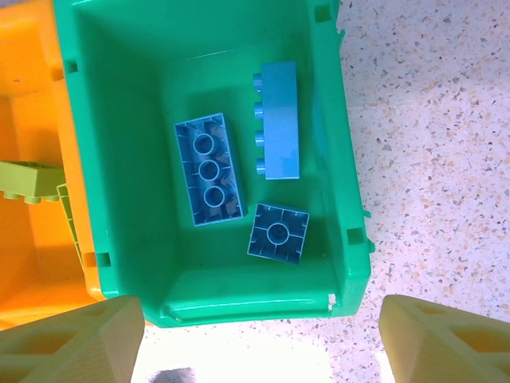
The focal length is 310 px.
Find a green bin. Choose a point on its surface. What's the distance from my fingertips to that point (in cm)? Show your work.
Where the fingertips would meet: pixel (260, 310), depth ≈ 9.3 cm
Green bin: pixel (119, 120), depth ≈ 16.0 cm
Forward = object depth − fingertip depth = 16.0 − 9.3 = 6.7 cm
Right of the fingertips ≈ -7.1 cm
Down from the fingertips ≈ -7.3 cm
Straight-line distance = √(forward² + right² + down²) = √(6.7² + (-7.1)² + (-7.3)²) = 12.2 cm
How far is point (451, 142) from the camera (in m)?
0.19
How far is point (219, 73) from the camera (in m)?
0.20
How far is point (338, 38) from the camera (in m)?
0.12
